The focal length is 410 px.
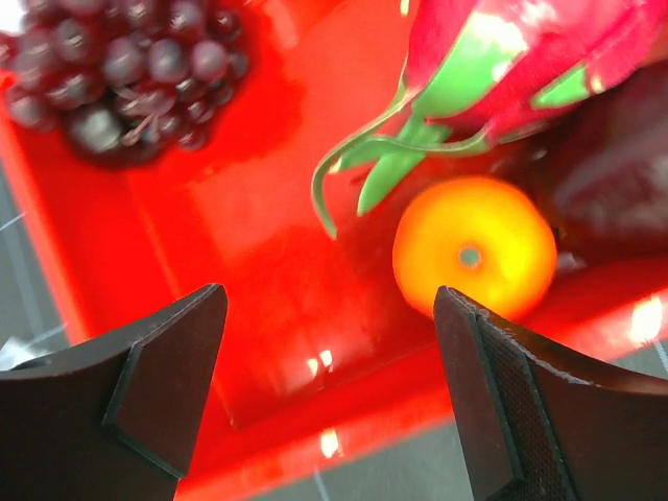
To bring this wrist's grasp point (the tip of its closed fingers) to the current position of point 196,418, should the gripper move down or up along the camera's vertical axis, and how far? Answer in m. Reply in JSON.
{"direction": "down", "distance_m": 0.032}

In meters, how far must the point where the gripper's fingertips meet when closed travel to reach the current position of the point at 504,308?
0.078

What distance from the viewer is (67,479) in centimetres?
6.8

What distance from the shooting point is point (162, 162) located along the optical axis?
0.296 metres

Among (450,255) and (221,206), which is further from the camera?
(221,206)

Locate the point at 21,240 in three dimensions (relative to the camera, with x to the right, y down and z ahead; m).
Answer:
(-0.275, -0.008, 0.354)

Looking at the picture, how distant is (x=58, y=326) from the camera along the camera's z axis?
1.110ft

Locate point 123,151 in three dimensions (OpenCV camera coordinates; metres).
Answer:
(-0.137, -0.063, 0.262)

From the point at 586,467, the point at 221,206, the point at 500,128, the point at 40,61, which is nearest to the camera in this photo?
the point at 586,467

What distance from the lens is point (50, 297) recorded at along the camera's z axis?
341mm

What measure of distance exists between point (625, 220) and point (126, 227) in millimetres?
287

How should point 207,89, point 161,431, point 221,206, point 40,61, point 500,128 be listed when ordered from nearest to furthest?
point 161,431 < point 500,128 < point 40,61 < point 207,89 < point 221,206

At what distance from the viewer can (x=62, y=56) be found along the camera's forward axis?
7.72 inches

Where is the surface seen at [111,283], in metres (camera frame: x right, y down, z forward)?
(-0.140, 0.021, 0.253)

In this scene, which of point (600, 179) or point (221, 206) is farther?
point (221, 206)

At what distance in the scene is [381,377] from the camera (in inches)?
8.83

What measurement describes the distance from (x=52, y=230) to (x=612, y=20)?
285mm

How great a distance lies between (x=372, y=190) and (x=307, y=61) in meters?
0.100

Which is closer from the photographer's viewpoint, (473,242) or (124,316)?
(473,242)

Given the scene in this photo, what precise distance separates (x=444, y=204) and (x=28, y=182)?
0.783 ft

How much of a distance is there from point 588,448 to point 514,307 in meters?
0.118

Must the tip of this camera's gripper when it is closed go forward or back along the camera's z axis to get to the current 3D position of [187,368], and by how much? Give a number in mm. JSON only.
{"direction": "back", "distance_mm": 36}

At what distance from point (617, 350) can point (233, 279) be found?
0.217 metres

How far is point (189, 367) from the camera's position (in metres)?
0.115

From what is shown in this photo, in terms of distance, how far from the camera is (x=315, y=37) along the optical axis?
258 mm

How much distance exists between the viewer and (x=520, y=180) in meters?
0.218

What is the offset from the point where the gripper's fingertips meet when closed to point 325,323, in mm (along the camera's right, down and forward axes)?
(-4, 28, 107)
